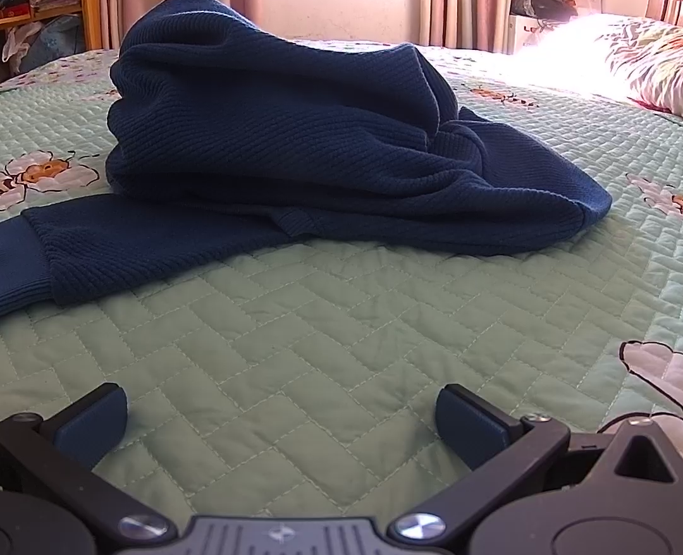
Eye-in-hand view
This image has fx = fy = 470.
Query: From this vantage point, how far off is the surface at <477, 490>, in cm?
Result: 6.9 cm.
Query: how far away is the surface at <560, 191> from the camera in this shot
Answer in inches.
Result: 11.5 in.
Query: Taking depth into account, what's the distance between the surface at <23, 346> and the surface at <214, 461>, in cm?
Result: 9.7 cm.
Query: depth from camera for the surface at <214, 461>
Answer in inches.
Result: 5.0 in.
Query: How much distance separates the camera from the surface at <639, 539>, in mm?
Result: 49 mm.
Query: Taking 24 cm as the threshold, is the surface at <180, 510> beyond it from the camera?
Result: No.
